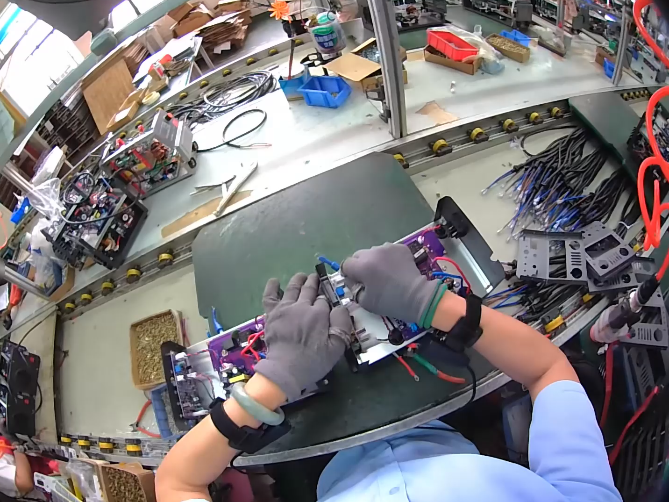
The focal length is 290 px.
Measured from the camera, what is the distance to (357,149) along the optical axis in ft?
2.46

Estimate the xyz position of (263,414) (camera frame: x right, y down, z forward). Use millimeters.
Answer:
(-71, 176, 265)

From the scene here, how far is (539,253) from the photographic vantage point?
572mm

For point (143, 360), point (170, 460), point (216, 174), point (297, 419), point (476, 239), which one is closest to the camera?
point (170, 460)

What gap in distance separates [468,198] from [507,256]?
192 millimetres

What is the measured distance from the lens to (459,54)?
79.1 centimetres

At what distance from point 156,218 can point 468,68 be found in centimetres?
124.1

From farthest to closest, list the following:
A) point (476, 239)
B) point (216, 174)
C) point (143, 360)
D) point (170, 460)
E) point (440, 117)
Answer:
point (216, 174) > point (440, 117) > point (143, 360) > point (476, 239) > point (170, 460)

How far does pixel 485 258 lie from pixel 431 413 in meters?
0.28

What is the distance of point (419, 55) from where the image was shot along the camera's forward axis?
94.6 centimetres

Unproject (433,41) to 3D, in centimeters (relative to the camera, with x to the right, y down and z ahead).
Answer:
(43.0, -81.8, 86.7)

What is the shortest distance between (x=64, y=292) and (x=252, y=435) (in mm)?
1119

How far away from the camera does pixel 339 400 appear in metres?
0.47

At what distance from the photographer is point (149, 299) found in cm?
75.2

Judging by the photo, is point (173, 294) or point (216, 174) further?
point (216, 174)

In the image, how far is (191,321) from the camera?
0.71m

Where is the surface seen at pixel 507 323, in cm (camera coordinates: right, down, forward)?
(20.4, 8.1, 28.2)

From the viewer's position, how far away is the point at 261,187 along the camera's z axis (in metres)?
0.76

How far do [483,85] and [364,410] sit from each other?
1.07m

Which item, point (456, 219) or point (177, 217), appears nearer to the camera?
point (456, 219)

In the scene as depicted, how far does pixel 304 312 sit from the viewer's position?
1.074 feet

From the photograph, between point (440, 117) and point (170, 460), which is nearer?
point (170, 460)

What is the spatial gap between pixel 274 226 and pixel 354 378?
0.40 metres
